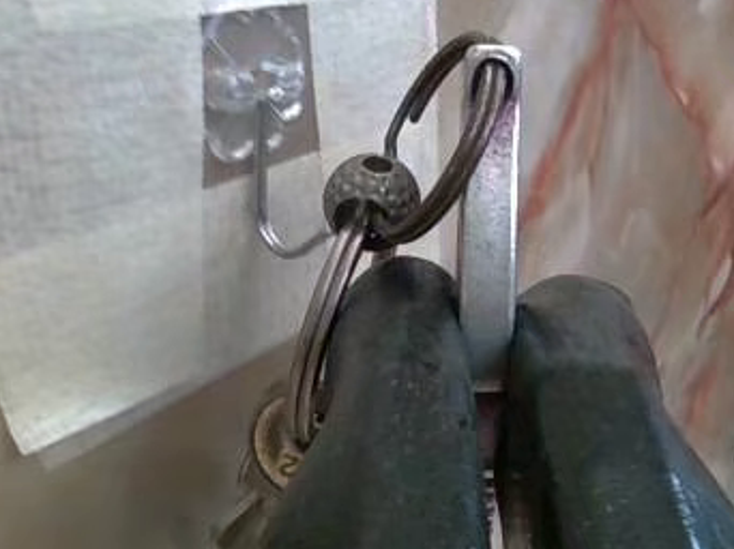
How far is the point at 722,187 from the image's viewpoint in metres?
0.376

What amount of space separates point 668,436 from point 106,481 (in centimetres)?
9.8

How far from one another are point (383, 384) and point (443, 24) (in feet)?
0.375

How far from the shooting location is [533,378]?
0.260 feet

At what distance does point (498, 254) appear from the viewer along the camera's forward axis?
0.293 feet

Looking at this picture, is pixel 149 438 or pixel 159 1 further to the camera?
pixel 149 438

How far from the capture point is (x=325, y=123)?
15.1 centimetres

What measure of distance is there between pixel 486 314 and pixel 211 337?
0.068m

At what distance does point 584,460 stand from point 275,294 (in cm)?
9.5

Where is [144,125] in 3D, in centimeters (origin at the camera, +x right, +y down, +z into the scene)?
(-3.1, -2.1, 12.3)

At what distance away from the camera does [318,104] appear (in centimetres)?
14.8

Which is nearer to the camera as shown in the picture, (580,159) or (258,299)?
(258,299)

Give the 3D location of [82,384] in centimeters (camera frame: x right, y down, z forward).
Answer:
(-4.1, 1.6, 13.0)

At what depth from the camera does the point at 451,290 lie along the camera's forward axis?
3.68 inches

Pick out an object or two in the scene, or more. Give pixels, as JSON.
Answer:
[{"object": "clear adhesive hook", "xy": [265, 125]}]

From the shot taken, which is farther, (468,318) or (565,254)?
(565,254)

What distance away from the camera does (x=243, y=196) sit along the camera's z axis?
5.55 inches

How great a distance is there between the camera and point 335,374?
0.081 meters
